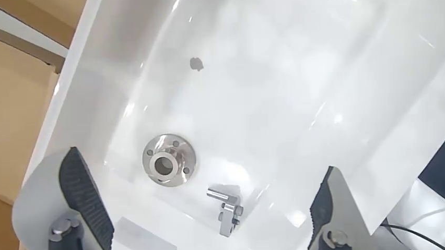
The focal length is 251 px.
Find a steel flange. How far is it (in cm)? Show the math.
Pixel: (170, 154)
Edges: (150, 141), (188, 179)
Size in the image = √((188 − 150)² + (179 − 141)²) = 54 px
Real size ≈ 5.8 cm
Depth = focal length × real size ÷ size in the image = 251 × 5.8 ÷ 54 = 27.0 cm
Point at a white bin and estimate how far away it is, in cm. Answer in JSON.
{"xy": [330, 10], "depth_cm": 20.5}
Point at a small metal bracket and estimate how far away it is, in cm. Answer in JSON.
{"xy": [228, 209], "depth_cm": 25.1}
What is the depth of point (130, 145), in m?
0.267
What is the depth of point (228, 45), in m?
0.226
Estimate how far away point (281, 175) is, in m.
0.251
